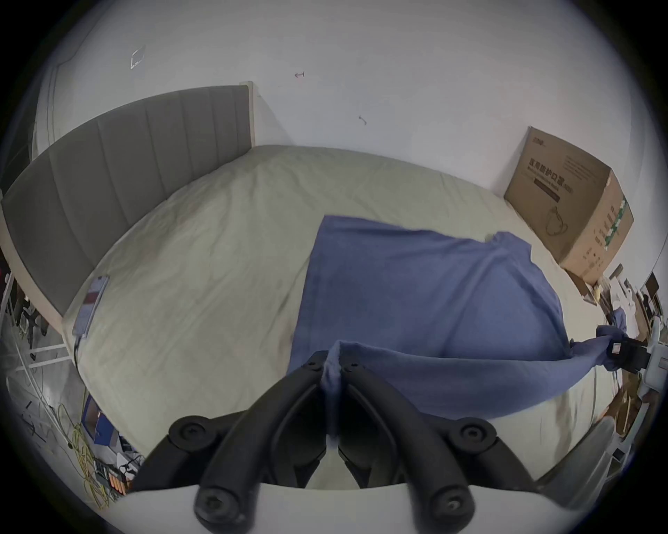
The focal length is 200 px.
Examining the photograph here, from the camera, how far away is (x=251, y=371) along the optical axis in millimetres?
191

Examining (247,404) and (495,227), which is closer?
(247,404)

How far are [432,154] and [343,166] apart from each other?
21.44 inches

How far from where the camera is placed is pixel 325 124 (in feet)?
2.704

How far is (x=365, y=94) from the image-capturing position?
2.258 ft

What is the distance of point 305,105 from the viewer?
0.760 meters

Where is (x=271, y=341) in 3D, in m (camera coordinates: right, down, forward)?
(-0.075, 0.089, 0.219)

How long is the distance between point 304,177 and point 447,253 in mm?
456

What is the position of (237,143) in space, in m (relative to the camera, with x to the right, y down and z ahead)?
(-0.464, -0.597, 0.752)

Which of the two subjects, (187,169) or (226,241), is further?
(187,169)

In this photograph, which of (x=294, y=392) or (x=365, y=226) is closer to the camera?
(x=294, y=392)

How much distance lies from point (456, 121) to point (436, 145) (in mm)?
178

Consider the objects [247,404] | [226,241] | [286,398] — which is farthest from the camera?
[226,241]

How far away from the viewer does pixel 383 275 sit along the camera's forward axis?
0.308 meters

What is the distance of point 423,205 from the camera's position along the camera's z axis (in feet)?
1.678

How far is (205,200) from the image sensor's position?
44.5cm

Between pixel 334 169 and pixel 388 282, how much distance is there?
0.508m

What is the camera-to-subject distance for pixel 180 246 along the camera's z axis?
31.8 centimetres

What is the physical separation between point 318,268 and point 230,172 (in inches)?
22.20

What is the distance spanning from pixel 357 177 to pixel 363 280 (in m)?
0.441

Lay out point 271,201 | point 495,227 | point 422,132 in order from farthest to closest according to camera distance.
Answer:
1. point 422,132
2. point 495,227
3. point 271,201

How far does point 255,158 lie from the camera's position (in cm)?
71.1

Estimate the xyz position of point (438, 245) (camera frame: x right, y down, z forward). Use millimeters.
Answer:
(220, -46, 379)
